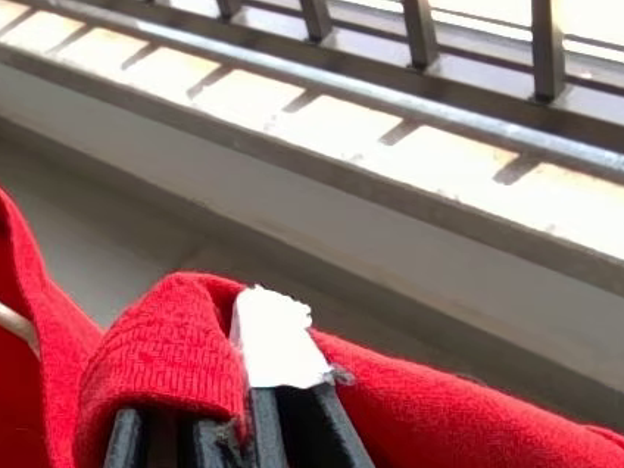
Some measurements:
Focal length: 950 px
Which is the more distant of the surface at [3, 43] and the surface at [473, 192]? Answer: surface at [3, 43]
Tell me the distance from the viewpoint to the surface at [278, 127]. (Unit: m) Just the number. Answer: 1.047
Compute the depth of the surface at [477, 159] in camera coordinates. (Unit: m) Just the number. Answer: 0.943
